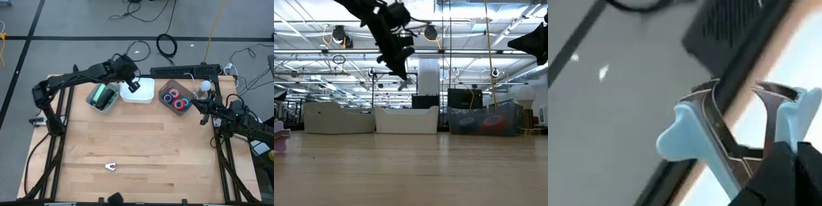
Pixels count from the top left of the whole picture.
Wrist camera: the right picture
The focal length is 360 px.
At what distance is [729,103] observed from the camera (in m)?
0.30

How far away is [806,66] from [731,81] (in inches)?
3.35

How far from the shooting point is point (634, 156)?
1.31m

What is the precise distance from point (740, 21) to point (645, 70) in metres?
0.82

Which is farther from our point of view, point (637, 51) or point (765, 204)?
point (637, 51)

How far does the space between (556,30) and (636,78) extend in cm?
49.3

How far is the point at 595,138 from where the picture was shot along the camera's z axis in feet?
4.61

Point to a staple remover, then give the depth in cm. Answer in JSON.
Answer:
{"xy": [693, 131], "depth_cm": 13.2}

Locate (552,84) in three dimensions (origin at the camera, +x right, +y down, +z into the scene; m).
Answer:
(-0.524, -0.078, 1.574)

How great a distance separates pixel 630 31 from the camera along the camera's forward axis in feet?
4.90

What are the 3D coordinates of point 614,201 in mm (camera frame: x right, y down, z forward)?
(-230, 333, 1296)

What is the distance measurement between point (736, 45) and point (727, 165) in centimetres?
19.2

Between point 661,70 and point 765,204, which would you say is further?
point 661,70

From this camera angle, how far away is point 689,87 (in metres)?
1.31

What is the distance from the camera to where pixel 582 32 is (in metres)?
1.59

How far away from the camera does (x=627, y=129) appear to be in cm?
135.9

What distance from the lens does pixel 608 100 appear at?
143.1 centimetres

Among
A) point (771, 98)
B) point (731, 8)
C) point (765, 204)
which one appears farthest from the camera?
point (731, 8)
